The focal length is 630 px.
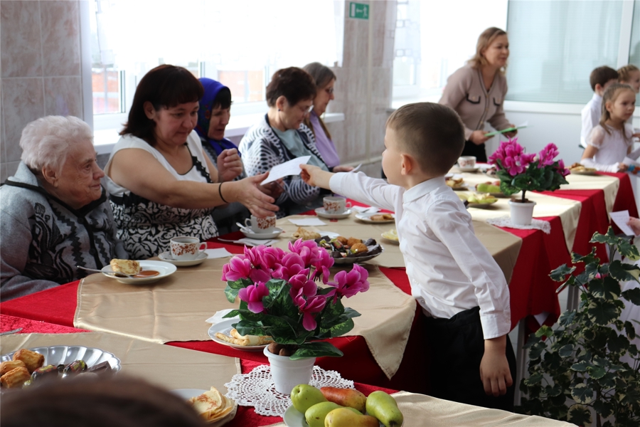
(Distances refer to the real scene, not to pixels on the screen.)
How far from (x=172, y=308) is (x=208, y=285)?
0.74 feet

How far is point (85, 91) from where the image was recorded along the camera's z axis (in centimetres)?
314

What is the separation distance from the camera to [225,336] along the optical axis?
1.43m

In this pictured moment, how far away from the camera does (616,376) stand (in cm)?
180

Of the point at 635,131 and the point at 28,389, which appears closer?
the point at 28,389

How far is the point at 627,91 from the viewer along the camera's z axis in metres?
4.73

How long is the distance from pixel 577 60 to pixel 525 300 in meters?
5.56

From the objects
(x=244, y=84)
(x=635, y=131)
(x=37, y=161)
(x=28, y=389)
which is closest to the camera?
(x=28, y=389)

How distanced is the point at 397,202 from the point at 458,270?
0.32 metres

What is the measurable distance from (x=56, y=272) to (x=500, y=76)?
4.22 meters

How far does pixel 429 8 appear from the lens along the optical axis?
7211 millimetres

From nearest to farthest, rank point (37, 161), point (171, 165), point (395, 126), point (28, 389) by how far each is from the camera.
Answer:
1. point (28, 389)
2. point (395, 126)
3. point (37, 161)
4. point (171, 165)

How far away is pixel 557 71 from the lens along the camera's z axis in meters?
7.42

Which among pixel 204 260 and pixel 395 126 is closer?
pixel 395 126

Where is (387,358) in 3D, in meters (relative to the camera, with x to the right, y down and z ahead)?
(0.17, 0.36, 1.58)

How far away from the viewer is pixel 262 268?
1.11 metres

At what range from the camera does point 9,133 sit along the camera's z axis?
2789 millimetres

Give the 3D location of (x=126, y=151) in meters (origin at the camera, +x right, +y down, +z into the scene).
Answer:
(-0.76, -0.24, 2.51)

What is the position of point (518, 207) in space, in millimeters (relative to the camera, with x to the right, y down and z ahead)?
(860, -26, 2754)

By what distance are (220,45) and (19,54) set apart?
1.45 metres

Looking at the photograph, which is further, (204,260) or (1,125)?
(1,125)

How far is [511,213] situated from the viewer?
2.79 m

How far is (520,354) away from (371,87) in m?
3.97
